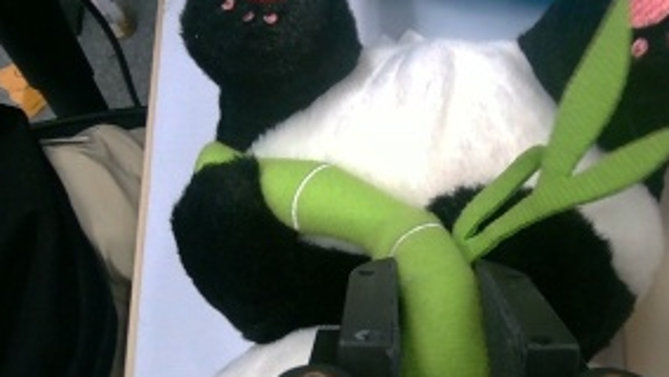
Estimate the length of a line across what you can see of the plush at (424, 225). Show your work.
Actual size ~ 14.1 cm
Edges: (173, 225), (660, 225)
Apparent size = 660 - 173 = 487 px
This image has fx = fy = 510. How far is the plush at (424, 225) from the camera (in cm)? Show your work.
Distance = focal length * actual size / apparent size = 510 * 14.1 / 487 = 14.8 cm
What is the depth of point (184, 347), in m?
0.23
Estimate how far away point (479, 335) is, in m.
0.09
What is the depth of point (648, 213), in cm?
14.9
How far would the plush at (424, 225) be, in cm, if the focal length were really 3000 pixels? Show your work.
Distance = focal length * actual size / apparent size = 3000 * 14.1 / 487 = 86.9 cm
